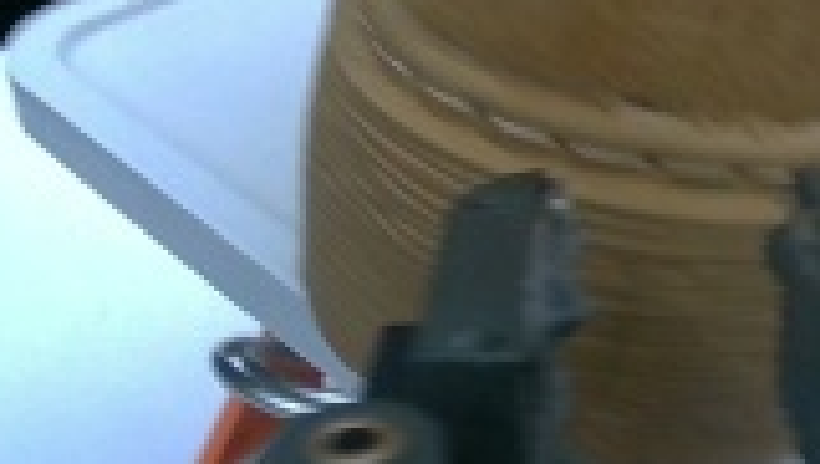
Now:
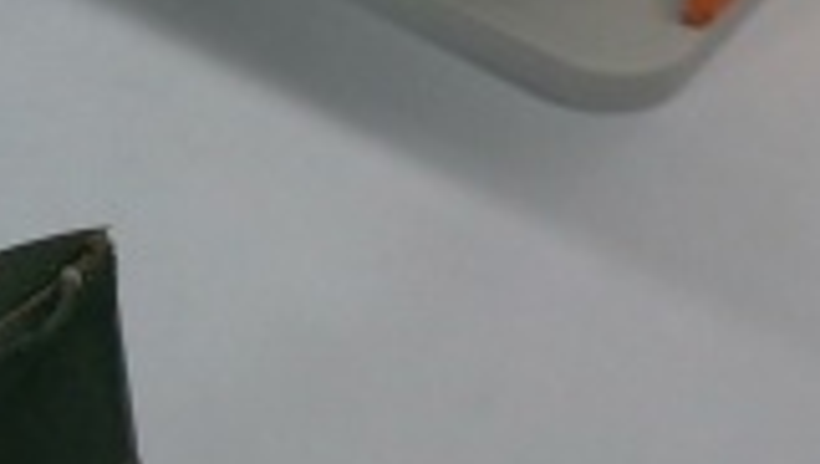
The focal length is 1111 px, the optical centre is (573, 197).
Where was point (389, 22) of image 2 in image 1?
out of view
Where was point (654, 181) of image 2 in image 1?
out of view
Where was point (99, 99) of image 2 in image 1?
out of view
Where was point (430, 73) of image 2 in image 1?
out of view
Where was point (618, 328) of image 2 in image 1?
out of view
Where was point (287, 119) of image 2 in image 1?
out of view
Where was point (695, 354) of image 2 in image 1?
out of view
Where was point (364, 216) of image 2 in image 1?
out of view
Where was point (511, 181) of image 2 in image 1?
out of view
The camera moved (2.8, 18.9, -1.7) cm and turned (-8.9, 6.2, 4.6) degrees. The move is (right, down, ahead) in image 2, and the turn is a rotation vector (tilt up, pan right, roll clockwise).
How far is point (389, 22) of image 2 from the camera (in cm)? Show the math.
Match in image 1: out of view, so can't triangulate
Depth by eye ≈ 27.1 cm
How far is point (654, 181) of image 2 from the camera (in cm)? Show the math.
Match in image 1: out of view, so can't triangulate
Depth by eye ≈ 24.3 cm
